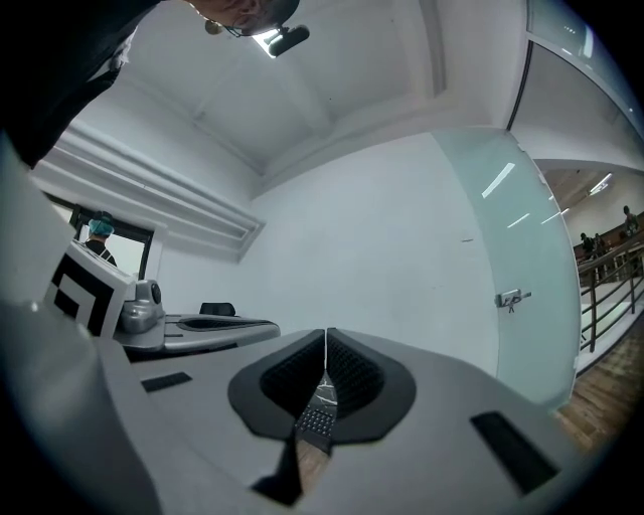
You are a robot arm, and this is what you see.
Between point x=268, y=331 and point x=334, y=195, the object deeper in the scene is point x=334, y=195.
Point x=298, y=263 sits 1.33 m from the camera.
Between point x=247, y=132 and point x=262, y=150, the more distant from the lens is point x=262, y=150.
